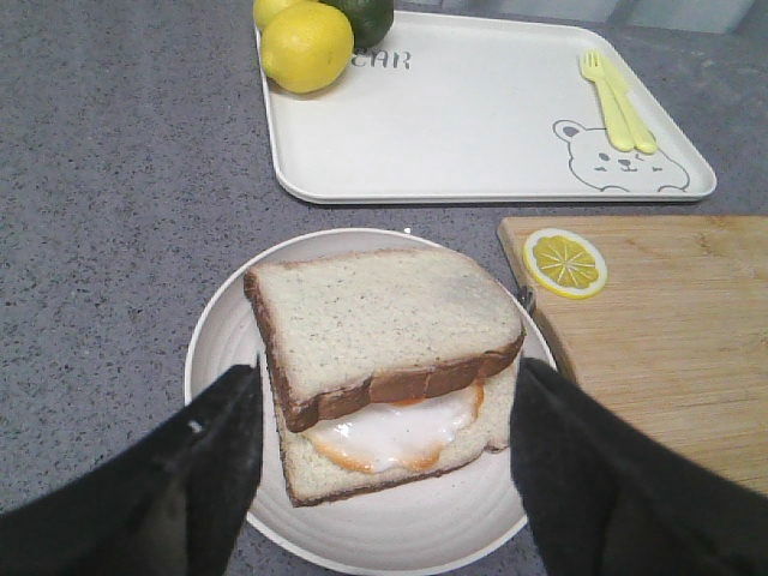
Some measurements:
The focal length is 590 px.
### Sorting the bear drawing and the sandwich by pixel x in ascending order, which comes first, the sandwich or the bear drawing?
the sandwich

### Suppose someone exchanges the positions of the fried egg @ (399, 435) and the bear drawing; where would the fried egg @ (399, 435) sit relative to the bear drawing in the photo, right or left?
right

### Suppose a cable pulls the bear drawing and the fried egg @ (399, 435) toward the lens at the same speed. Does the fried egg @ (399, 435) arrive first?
yes

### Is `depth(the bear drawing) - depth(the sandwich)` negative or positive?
positive

